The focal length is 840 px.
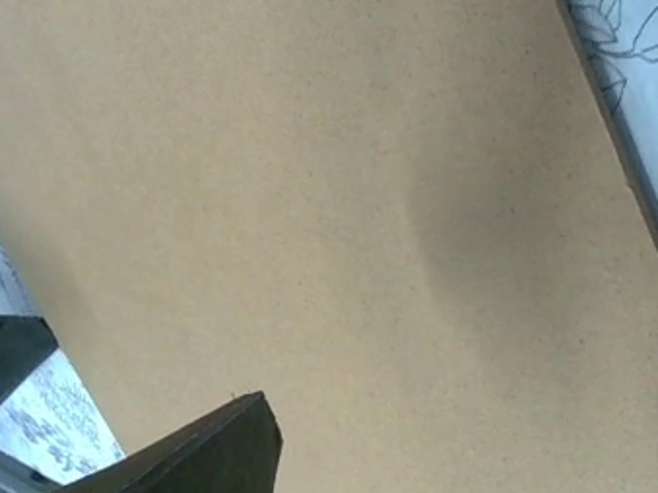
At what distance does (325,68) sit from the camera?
0.614 ft

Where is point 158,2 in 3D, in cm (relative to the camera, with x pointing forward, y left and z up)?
(22.6, 4.0, 6.0)

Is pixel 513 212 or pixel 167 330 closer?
pixel 513 212

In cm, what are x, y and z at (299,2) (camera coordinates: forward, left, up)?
(18.5, 0.5, 5.1)

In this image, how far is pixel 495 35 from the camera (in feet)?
0.488

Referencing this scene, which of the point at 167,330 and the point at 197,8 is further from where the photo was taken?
the point at 167,330

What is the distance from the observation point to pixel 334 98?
189mm

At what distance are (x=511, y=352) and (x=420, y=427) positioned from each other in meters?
0.047

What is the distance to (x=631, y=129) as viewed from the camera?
13.5cm

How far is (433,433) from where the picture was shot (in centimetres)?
21.3

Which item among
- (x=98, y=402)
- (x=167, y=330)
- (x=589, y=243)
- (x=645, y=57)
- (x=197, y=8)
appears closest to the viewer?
(x=645, y=57)

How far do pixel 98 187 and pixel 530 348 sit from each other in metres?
0.174

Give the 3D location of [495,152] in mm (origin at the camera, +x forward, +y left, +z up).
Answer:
(160, -32, 18)

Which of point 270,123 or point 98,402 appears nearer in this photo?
point 270,123

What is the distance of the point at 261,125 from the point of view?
21.4 cm

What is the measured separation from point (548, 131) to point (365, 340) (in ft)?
0.289

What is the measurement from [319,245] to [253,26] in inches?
2.11

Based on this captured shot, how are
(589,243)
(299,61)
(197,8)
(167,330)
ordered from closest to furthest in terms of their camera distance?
(589,243), (299,61), (197,8), (167,330)

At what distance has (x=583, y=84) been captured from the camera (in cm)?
13.8

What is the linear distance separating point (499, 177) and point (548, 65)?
26 mm

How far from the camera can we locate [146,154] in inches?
10.32

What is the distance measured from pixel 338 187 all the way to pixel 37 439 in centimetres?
36.7

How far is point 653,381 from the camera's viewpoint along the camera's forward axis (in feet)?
0.496
